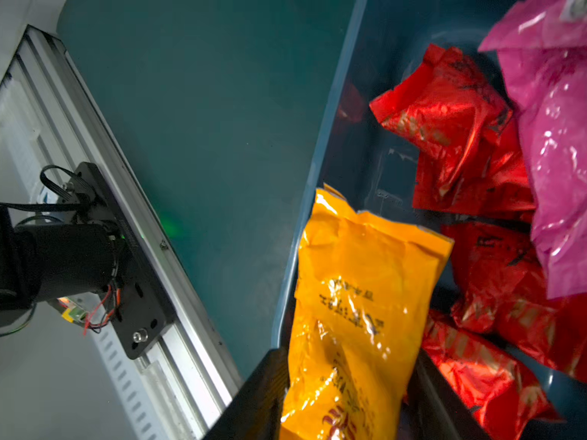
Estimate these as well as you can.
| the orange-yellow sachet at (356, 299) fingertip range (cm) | 3 |
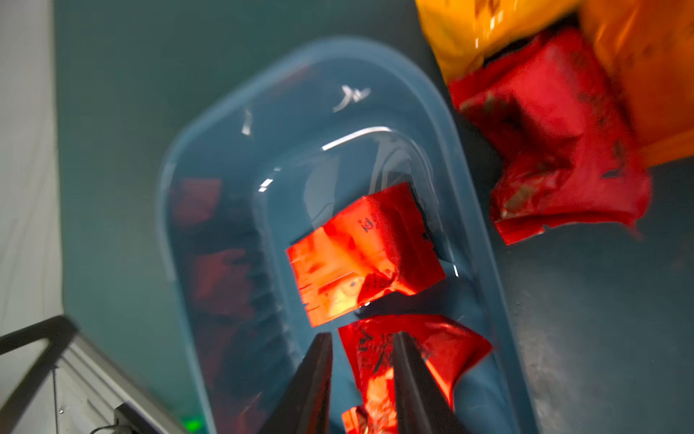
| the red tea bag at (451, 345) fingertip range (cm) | 5 |
